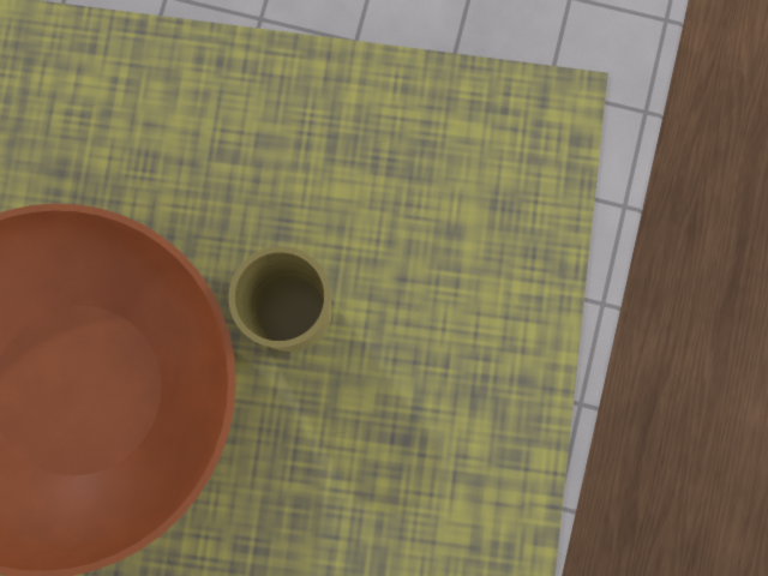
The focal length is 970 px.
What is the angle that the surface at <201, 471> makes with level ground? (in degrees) 60
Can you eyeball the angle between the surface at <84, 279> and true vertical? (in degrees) 54
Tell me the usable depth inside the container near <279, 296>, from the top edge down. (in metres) 0.058
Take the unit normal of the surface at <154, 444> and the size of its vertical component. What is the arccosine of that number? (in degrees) 34
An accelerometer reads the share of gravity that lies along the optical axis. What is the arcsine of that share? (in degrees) 82
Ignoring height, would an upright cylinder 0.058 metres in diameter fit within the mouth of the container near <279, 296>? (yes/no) No.
